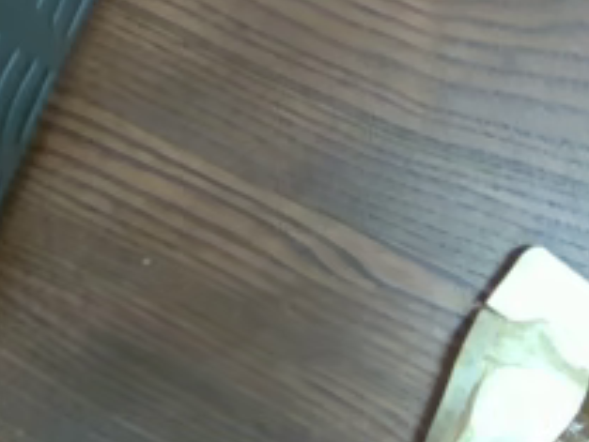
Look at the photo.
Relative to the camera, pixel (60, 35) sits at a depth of 12 inches.
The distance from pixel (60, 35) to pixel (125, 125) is 2 inches.
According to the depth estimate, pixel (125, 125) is 13 inches from the camera.
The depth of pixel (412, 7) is 13 inches.
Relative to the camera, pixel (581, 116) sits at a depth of 13 inches.
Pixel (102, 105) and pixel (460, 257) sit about 6 inches from each other.
